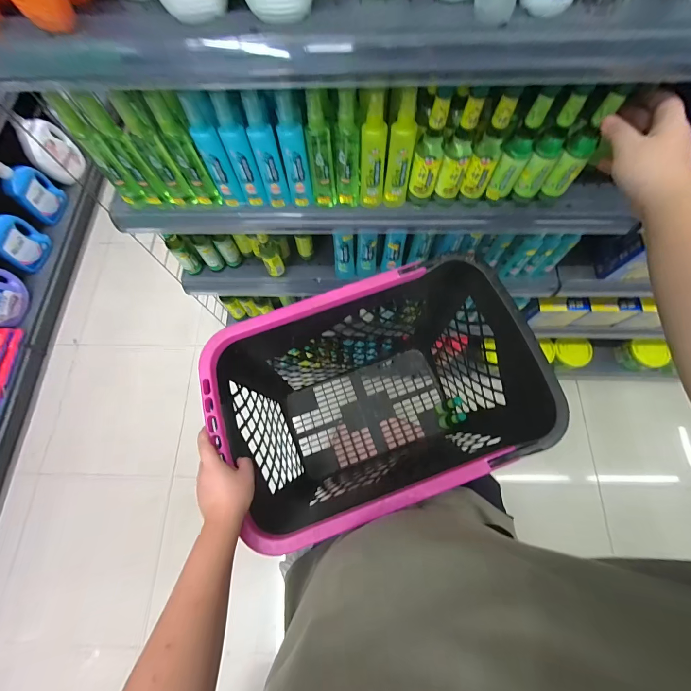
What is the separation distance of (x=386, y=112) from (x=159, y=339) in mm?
2041

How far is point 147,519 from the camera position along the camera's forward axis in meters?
1.798

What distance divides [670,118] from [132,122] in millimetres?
636

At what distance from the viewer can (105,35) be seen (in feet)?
1.093

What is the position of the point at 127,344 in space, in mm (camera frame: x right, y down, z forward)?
(-1264, -7, 1856)

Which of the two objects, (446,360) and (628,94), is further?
(446,360)

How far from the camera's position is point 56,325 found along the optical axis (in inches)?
65.06

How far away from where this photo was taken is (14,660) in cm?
121.0

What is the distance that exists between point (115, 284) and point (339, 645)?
80.54 inches

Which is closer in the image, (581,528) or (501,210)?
(501,210)

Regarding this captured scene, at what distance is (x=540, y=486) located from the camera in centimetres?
143.6

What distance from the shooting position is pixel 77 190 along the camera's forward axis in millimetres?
1691

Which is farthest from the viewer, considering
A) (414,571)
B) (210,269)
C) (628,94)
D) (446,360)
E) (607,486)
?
(607,486)

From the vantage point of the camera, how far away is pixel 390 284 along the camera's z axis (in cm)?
60.3

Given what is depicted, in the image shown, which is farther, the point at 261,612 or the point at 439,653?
the point at 261,612

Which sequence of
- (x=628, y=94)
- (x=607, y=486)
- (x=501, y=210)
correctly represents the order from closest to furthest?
(x=628, y=94), (x=501, y=210), (x=607, y=486)

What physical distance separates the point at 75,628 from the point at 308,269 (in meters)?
1.904

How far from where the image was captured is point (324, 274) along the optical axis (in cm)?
83.6

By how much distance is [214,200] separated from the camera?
53.9 cm

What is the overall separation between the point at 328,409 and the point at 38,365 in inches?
59.78

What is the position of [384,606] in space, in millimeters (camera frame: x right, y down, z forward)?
(33, 225, 276)

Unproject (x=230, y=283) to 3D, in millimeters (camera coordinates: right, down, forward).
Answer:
(-300, -161, 834)

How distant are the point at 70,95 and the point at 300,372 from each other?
25.54 inches
